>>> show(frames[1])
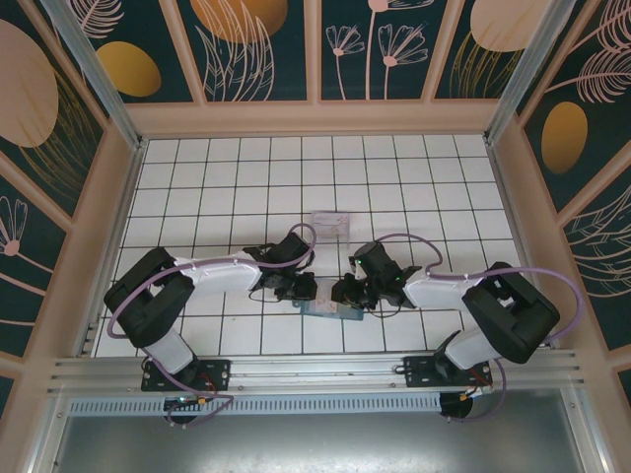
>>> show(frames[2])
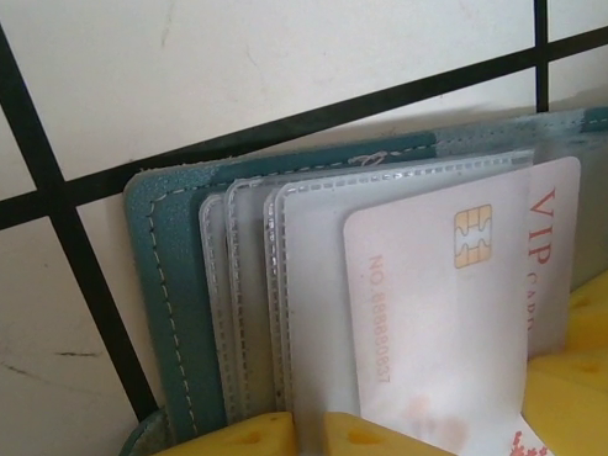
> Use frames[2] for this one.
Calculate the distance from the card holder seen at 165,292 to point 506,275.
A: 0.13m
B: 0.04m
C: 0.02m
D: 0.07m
D
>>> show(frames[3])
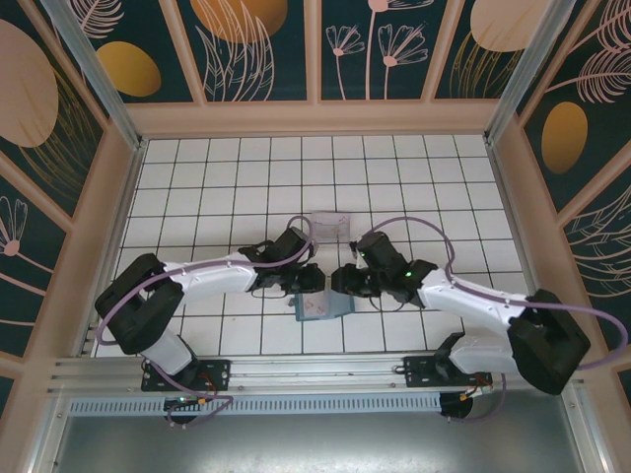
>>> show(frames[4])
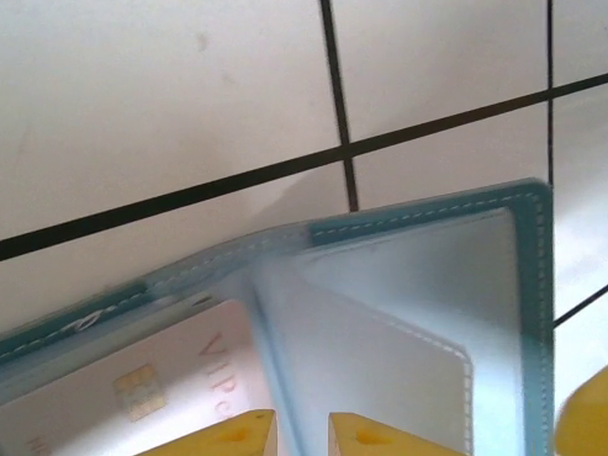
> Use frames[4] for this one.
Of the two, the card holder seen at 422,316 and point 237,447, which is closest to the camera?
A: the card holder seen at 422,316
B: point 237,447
B
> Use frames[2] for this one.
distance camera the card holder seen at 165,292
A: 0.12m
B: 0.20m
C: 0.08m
C
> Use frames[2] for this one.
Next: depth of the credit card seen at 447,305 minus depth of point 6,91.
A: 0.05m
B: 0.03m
B
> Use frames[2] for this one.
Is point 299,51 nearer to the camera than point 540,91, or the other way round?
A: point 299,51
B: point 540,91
A
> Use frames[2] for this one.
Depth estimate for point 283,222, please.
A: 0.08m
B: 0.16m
A
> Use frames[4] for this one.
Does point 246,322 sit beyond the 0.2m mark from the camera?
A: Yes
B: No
B
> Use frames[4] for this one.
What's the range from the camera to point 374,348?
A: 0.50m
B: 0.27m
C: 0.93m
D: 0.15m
D
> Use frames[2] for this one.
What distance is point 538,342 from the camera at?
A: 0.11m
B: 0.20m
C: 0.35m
A
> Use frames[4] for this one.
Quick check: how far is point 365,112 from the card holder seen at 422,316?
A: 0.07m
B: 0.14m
A
